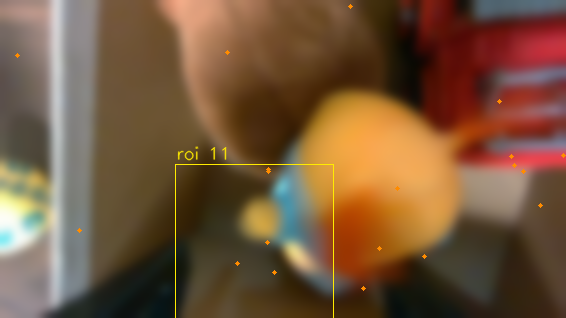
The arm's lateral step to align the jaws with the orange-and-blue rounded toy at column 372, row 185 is 0.9 inches to the right.
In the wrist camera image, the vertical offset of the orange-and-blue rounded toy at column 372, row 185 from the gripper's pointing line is 1.4 inches up.
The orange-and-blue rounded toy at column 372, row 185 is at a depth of 2.9 inches.
